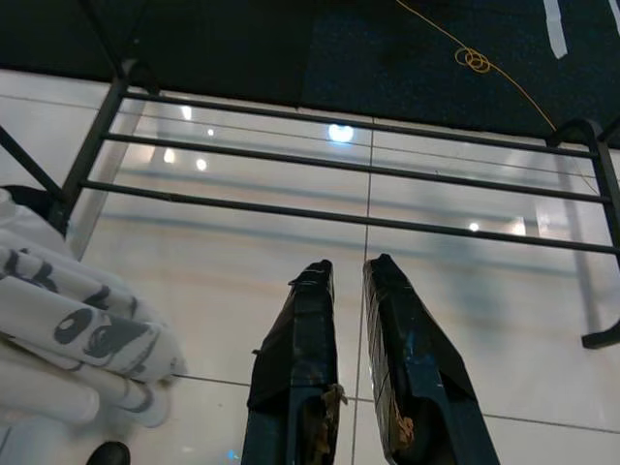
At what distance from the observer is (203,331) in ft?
2.264

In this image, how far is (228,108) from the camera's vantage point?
76.8cm

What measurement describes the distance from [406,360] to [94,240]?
0.819m

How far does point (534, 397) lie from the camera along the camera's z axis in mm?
679

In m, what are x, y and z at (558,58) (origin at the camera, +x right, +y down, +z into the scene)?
(0.662, -0.454, 1.036)

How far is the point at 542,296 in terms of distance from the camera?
765mm

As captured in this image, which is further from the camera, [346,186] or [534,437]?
[346,186]

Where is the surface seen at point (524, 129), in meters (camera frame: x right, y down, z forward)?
(0.511, -0.237, 0.926)

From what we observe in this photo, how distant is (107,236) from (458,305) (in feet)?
2.287

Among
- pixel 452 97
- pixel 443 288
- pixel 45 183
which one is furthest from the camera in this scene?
pixel 452 97

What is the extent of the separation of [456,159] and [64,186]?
795 mm

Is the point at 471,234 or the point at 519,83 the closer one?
the point at 471,234

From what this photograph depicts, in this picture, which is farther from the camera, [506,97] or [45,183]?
[506,97]

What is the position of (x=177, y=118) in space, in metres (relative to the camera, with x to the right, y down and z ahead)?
(-0.308, -0.255, 0.901)

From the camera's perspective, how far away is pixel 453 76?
98.4 centimetres

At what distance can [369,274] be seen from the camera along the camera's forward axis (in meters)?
0.094

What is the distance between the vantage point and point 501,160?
90.1 centimetres

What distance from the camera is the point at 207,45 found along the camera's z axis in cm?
98.6

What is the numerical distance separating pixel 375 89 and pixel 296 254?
470 millimetres

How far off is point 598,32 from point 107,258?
1384mm

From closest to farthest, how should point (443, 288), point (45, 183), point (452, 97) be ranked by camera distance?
point (45, 183) → point (443, 288) → point (452, 97)

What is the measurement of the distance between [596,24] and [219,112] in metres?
1.085

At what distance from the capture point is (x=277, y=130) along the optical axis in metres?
0.902
